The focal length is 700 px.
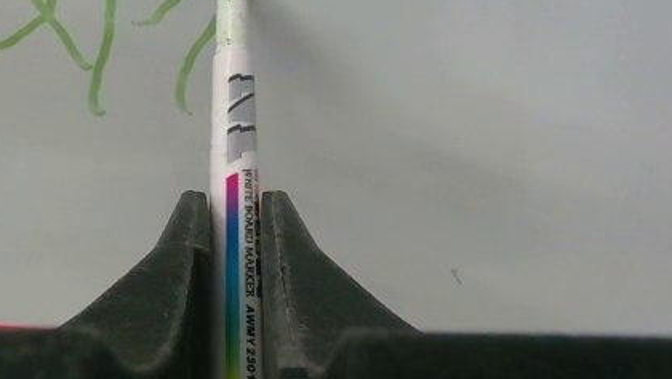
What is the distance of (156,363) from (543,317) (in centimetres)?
26.2

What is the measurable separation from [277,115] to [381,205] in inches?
2.15

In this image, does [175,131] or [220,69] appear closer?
[220,69]

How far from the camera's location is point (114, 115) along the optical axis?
0.223m

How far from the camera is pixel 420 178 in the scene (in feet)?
0.803

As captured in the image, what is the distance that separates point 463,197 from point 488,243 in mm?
27

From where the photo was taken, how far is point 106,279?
0.930ft

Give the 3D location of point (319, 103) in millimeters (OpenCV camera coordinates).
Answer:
(-6, -28, 221)

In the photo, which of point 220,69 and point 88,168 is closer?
point 220,69

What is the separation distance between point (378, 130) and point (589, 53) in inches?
2.60

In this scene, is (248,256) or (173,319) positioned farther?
(248,256)

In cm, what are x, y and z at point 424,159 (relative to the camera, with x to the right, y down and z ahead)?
(2.9, -1.1, 23.8)

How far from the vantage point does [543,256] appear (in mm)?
273

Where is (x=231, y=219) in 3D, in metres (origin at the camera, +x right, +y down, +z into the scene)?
(-0.020, 0.006, 0.129)

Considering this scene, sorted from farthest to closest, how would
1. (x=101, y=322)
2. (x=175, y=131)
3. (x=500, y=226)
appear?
1. (x=500, y=226)
2. (x=175, y=131)
3. (x=101, y=322)

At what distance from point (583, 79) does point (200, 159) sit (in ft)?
0.407

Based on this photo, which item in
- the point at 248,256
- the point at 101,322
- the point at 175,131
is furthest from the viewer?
the point at 175,131

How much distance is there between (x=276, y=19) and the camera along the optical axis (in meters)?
0.199

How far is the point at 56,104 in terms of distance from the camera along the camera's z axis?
219 mm

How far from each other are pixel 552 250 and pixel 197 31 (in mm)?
155

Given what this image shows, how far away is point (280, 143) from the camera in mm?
233

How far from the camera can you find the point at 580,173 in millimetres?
243

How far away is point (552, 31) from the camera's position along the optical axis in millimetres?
203
